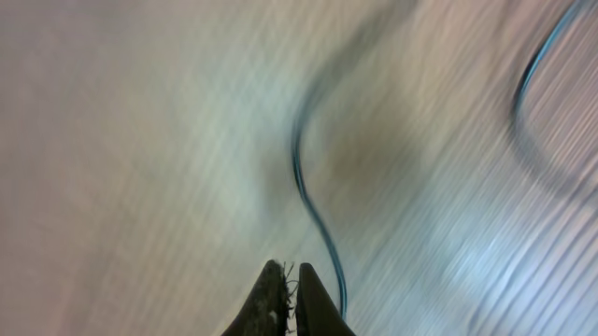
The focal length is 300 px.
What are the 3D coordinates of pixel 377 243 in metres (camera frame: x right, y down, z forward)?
(0.060, 0.057, 0.226)

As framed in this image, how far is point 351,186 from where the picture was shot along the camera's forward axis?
22.1 centimetres

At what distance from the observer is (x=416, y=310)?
0.232 meters

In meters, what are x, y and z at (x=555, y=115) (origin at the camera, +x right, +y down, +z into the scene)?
(0.180, -0.036, 0.208)

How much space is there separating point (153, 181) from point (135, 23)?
4.49 inches

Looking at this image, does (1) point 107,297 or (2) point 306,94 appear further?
(1) point 107,297

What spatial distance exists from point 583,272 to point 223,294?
27.0 cm

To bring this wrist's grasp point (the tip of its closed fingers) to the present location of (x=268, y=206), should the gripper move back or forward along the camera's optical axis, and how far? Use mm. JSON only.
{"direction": "forward", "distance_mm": 131}

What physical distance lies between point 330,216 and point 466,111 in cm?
12.1

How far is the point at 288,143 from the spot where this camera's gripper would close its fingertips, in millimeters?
135

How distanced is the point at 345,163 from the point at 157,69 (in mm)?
151

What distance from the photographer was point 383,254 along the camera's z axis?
22.7cm

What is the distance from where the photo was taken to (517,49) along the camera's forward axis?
20.3 cm

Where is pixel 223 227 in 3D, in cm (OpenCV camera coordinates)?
(-5.5, 4.6, 23.0)

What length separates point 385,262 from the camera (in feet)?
0.747

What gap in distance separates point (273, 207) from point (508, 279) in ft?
0.606

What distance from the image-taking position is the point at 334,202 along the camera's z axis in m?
0.223

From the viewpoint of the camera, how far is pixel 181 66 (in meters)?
0.216

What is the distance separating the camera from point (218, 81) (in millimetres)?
216

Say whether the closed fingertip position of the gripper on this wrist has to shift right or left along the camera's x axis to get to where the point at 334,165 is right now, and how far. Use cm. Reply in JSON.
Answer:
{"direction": "right", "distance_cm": 2.7}

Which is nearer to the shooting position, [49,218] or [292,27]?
[292,27]

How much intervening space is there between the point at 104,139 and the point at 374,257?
0.221m

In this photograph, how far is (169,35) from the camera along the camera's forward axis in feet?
0.700

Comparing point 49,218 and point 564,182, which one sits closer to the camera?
point 564,182

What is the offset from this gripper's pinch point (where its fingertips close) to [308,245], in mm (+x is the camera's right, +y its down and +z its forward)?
(10, 25, 134)
